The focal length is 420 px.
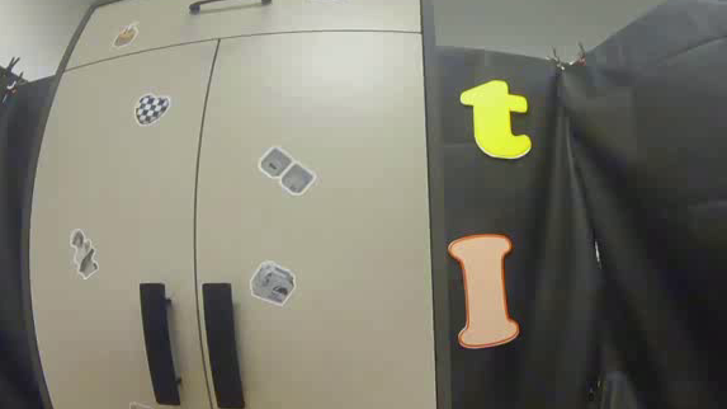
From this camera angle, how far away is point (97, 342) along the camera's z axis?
1.258ft

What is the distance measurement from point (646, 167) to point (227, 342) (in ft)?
2.34

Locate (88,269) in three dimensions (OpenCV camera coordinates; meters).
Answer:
(-0.334, 0.069, 0.400)

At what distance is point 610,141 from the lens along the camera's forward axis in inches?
27.14

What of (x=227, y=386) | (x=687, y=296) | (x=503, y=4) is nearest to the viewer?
(x=227, y=386)

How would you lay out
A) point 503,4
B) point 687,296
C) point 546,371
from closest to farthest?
1. point 687,296
2. point 546,371
3. point 503,4

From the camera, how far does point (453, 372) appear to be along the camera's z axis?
1001mm

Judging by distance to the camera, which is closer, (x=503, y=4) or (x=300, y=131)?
(x=300, y=131)

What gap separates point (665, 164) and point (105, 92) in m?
0.86

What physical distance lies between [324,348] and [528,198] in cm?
88.7

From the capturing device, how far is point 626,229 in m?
0.65

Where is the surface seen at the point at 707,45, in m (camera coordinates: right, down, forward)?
(0.545, -0.346, 0.449)

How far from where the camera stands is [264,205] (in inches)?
16.75

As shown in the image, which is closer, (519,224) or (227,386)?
(227,386)

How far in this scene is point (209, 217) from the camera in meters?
0.42

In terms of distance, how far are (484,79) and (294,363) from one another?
1.16m

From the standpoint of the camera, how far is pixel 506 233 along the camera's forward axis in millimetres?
1106

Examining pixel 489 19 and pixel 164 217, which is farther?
pixel 489 19

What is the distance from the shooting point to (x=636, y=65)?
0.62 meters

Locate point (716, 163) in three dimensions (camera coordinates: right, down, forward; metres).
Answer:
(0.522, -0.101, 0.443)

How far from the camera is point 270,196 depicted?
42.8cm

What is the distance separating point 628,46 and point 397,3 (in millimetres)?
510

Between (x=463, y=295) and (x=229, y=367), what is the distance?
0.81 m
